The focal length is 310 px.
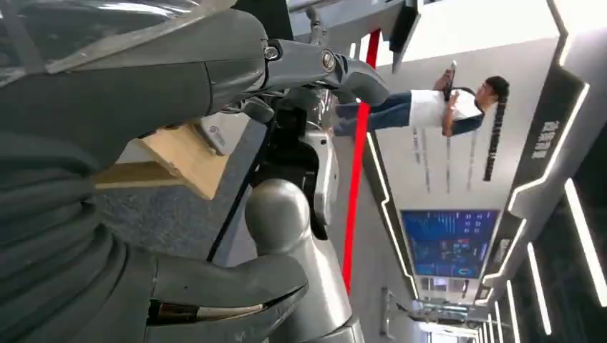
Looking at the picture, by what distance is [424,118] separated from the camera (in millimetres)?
2061

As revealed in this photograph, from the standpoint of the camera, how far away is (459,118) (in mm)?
1969

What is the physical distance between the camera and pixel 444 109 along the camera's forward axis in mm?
2007

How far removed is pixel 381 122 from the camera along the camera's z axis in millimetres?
2150
